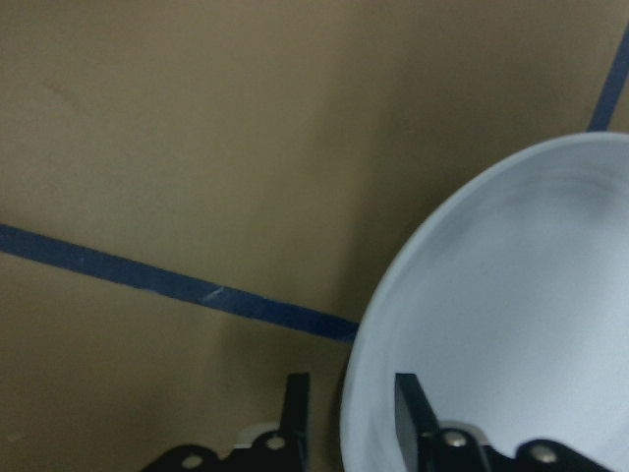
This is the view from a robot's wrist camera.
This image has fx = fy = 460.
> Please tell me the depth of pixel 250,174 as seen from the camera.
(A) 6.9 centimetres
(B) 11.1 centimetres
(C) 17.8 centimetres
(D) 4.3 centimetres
(C)
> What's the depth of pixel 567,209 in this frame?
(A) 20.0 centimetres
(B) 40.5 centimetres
(A)
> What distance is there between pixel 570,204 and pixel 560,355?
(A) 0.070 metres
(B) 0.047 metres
(A)
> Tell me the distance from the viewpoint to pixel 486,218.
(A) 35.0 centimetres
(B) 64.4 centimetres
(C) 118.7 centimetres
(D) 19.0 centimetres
(D)
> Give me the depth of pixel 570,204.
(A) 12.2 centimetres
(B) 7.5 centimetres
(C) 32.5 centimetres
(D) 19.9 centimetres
(D)
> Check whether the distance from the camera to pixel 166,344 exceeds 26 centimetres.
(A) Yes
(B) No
(B)
